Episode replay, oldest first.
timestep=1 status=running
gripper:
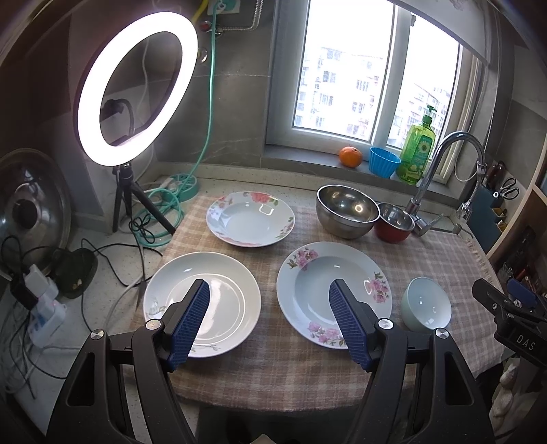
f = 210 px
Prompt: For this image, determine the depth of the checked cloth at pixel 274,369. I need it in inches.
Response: 9.6

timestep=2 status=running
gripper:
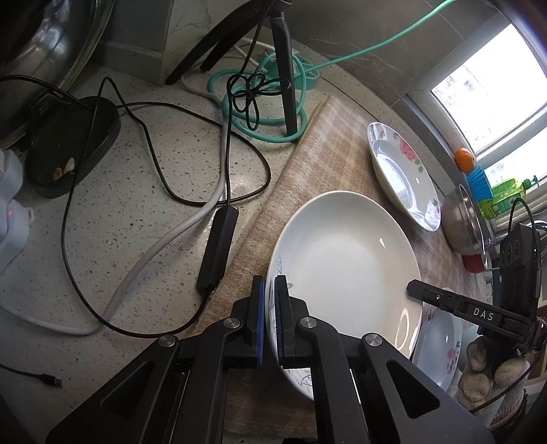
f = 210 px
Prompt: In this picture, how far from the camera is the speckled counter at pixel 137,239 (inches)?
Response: 6.0

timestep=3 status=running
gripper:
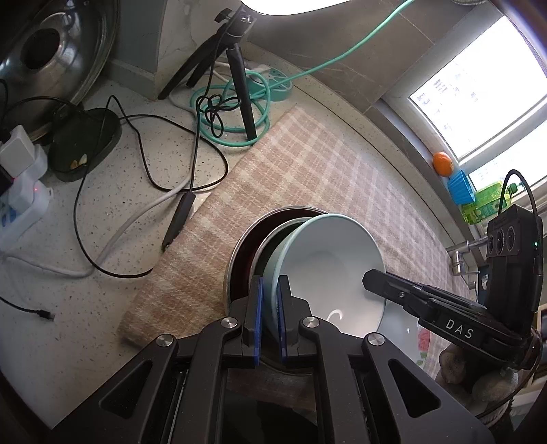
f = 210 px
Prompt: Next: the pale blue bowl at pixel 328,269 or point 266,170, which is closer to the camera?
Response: pale blue bowl at pixel 328,269

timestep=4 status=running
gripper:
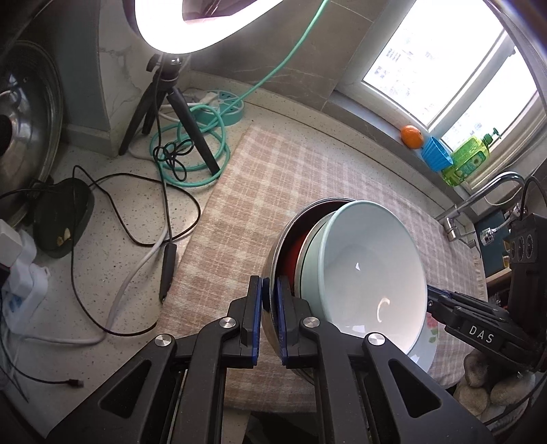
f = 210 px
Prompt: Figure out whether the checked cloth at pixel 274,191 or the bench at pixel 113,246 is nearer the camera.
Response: bench

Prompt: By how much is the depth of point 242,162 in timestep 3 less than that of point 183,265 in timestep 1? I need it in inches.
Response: 3.2

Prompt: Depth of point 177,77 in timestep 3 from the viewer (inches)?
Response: 9.3

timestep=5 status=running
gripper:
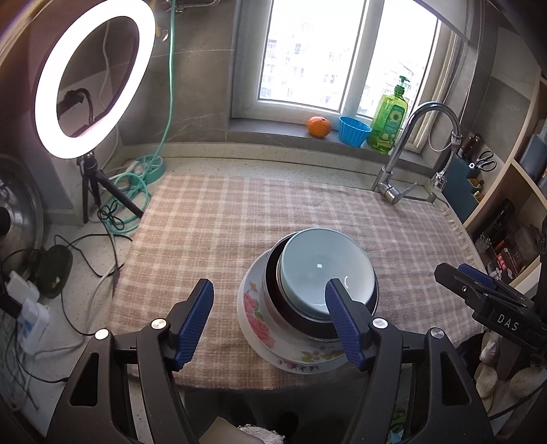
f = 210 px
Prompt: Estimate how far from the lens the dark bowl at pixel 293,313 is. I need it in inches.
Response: 7.5

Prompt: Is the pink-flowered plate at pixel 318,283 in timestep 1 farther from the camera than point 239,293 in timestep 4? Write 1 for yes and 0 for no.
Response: 1

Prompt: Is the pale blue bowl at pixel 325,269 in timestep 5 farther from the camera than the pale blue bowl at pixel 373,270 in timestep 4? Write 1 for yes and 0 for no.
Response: 1

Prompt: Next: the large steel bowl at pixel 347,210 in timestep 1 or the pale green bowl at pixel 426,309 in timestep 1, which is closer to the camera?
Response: pale green bowl

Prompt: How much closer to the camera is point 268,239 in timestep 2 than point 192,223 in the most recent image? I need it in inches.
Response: 8.8

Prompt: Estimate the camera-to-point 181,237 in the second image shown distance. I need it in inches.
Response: 6.6

